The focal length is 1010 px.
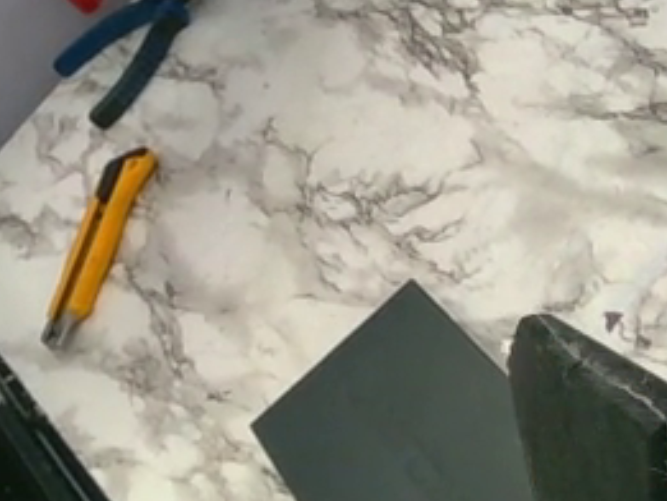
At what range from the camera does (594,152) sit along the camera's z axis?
47.2 centimetres

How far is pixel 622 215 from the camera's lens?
0.445 meters

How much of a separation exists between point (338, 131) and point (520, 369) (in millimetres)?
434

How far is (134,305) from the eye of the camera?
22.89 inches

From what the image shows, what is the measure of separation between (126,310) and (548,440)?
1.560 feet

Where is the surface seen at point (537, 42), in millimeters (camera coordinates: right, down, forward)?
(106, -109, 530)

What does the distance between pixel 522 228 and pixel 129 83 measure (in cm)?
34.7

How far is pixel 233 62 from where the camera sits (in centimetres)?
66.7

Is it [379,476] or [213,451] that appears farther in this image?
[213,451]

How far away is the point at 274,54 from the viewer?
2.119 ft

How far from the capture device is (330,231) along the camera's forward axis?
1.747 ft

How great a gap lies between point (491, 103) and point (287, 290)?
143 millimetres

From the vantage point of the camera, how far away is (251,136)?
2.009 feet

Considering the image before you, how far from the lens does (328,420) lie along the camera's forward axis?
43.4 centimetres

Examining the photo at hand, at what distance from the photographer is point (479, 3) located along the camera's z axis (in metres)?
0.570

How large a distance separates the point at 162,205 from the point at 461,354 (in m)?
0.267

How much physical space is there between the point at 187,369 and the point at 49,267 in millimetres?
169

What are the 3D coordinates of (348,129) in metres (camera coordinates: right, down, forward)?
(0.008, -0.069, 0.569)

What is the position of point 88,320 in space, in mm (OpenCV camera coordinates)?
(-149, 42, 597)
